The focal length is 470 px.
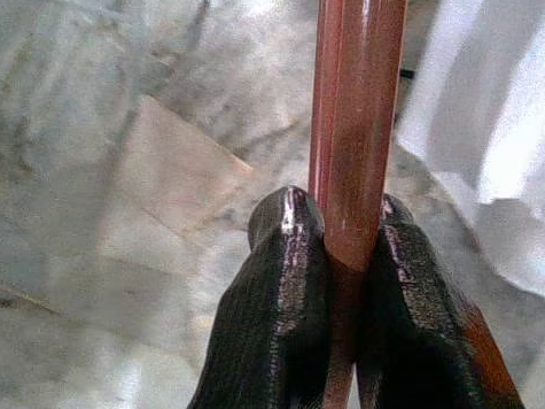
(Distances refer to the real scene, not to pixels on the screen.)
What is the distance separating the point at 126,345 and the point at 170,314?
0.260ft

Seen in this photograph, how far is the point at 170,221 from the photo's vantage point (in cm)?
83.4

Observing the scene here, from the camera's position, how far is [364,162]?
69mm

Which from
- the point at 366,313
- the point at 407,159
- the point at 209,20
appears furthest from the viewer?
the point at 209,20

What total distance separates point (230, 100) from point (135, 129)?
0.644 ft

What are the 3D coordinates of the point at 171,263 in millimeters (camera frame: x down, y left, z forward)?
(101, 171, 800)

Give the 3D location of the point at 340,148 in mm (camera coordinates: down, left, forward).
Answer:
(-8, -10, 70)

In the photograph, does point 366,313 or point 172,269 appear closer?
point 366,313

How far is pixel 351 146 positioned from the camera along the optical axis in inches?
2.73

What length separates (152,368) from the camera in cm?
71.4

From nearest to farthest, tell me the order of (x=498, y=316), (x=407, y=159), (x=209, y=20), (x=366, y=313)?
(x=366, y=313) < (x=498, y=316) < (x=407, y=159) < (x=209, y=20)

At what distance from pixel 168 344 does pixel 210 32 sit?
27.38 inches

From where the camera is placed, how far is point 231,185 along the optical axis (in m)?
0.866

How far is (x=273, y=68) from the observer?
3.329 feet

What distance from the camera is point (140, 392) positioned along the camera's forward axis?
0.695 meters

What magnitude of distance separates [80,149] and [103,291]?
28.6cm

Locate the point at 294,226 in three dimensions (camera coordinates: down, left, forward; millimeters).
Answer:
(4, -4, 75)

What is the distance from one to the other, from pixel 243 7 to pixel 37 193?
2.069ft

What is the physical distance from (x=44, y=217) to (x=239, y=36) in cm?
56.8

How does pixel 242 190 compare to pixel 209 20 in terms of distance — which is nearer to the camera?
pixel 242 190

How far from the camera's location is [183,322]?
0.751m

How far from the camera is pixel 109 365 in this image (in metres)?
0.719

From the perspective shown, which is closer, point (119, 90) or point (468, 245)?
point (468, 245)
